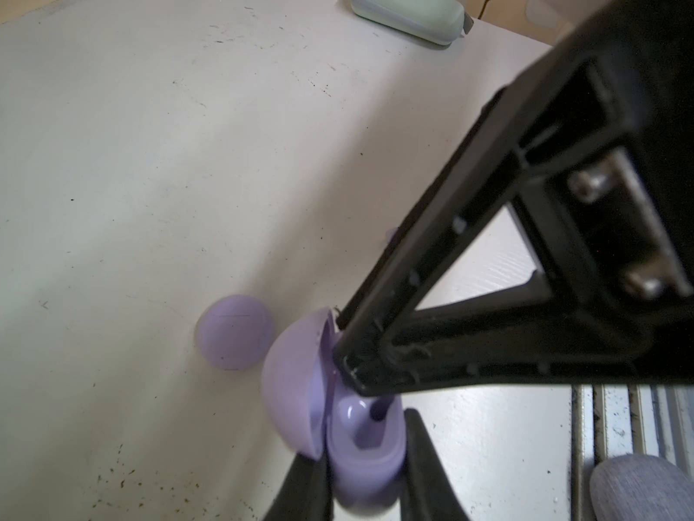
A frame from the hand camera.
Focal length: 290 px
3D dist the surface at column 80, row 167 to the surface at column 585, row 497:
19 inches.
camera-to-surface at column 371, row 411 distance:
3 inches.
est. distance the surface at column 151, row 52 to the surface at column 348, row 134:
11 inches.
est. distance the surface at column 237, row 95 to the surface at column 371, row 411:
15 inches.
